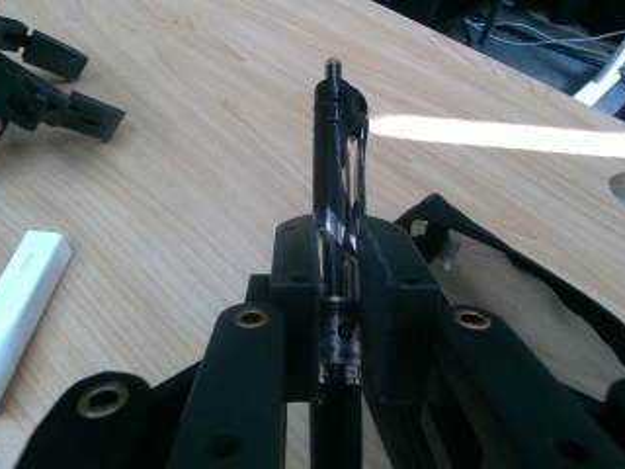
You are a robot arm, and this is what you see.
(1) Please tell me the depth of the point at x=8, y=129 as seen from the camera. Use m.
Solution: approximately 0.289 m
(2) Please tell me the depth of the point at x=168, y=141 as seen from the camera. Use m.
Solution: approximately 0.300 m
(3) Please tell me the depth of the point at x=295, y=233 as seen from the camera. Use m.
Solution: approximately 0.100 m
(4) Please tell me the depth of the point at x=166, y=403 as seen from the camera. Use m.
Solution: approximately 0.063 m
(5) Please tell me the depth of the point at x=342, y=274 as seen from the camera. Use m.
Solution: approximately 0.099 m
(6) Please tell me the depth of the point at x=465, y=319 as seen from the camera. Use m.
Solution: approximately 0.075 m
